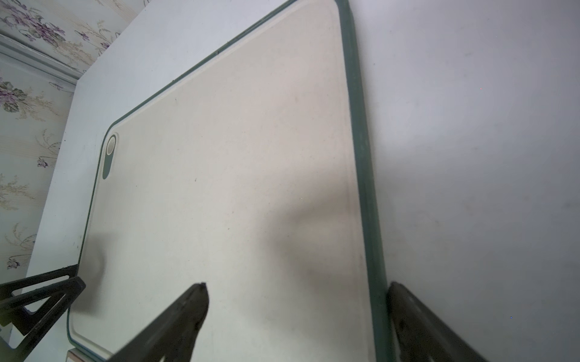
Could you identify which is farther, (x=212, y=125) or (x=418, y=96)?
(x=212, y=125)

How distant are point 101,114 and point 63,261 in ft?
0.795

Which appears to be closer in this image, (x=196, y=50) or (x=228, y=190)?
(x=228, y=190)

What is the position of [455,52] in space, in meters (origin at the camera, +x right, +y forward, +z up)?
(0.080, 0.098, 0.058)

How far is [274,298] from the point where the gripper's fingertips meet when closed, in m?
0.031

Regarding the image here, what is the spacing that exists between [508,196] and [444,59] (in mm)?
66

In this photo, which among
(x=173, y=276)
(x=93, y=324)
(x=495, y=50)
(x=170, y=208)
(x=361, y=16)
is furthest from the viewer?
(x=93, y=324)

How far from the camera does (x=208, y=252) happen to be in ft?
0.496

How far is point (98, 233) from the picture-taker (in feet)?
0.869

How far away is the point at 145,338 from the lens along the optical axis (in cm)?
6.4

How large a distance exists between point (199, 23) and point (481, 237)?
0.315m

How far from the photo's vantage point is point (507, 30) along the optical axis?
89 mm

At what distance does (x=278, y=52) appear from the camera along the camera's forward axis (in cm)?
15.2

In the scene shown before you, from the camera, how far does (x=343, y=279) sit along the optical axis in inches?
4.09

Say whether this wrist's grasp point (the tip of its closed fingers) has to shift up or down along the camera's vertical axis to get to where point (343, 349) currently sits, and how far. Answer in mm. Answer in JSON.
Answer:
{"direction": "down", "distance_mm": 26}

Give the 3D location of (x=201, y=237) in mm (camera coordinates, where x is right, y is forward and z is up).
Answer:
(-69, 158, -42)

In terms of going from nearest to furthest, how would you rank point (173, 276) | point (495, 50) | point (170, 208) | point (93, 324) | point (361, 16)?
1. point (495, 50)
2. point (361, 16)
3. point (173, 276)
4. point (170, 208)
5. point (93, 324)

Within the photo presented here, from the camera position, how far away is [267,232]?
129 millimetres

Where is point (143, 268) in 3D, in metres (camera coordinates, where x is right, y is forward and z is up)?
(-0.140, 0.194, -0.079)

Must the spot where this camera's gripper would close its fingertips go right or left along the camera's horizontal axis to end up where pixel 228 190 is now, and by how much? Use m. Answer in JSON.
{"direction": "left", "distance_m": 0.046}

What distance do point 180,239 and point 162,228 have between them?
32 millimetres

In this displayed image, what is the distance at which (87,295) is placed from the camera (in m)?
0.248

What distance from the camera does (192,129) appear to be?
194 millimetres

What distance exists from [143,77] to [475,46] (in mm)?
385

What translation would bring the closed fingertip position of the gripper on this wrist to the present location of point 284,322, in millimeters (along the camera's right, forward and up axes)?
(-4, 20, -25)

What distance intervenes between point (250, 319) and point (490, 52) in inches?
7.08

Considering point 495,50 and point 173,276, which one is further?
point 173,276
